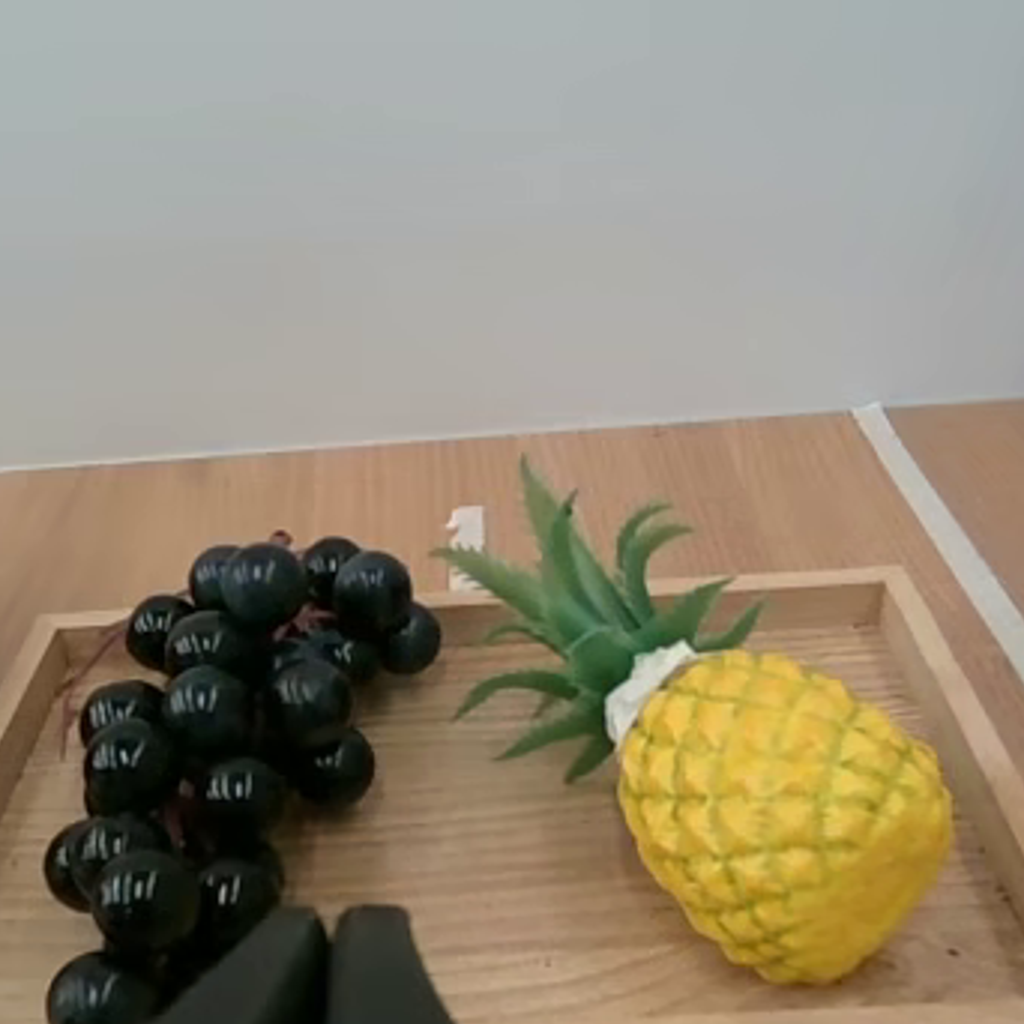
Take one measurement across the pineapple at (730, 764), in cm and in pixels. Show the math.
Actual span: about 12.1 cm
Edge pixels: (514, 566), (900, 920)
Span in the image = sqrt((900 - 514)^2 + (920 - 566)^2) = 524 px
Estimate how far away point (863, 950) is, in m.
0.231
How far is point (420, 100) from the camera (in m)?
0.407
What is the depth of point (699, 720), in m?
0.237
